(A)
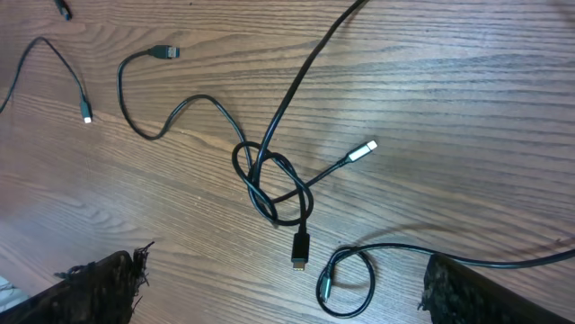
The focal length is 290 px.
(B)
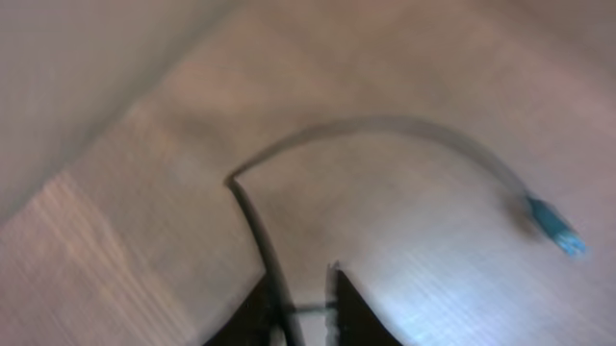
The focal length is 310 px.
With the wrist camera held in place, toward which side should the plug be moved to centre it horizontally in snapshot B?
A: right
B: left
B
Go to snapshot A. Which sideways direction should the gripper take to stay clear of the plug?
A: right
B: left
A
